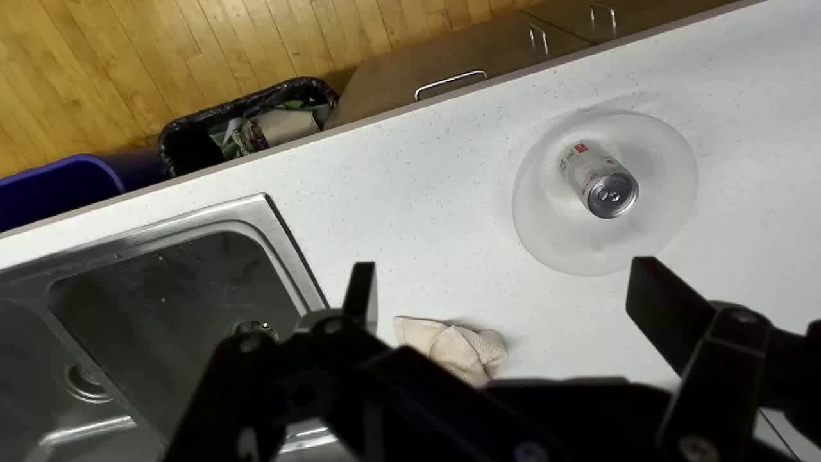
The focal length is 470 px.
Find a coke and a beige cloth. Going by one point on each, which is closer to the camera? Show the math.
Coke: pixel (598, 177), depth ≈ 48.2 cm
Beige cloth: pixel (459, 350), depth ≈ 66.6 cm
Comparison: 48.2 < 66.6
Closer: coke
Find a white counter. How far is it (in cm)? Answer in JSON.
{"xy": [410, 205], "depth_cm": 61.2}
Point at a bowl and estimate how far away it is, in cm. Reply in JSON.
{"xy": [587, 252], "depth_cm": 57.6}
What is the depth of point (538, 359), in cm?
74.6
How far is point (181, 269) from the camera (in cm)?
81.7
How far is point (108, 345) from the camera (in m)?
0.815
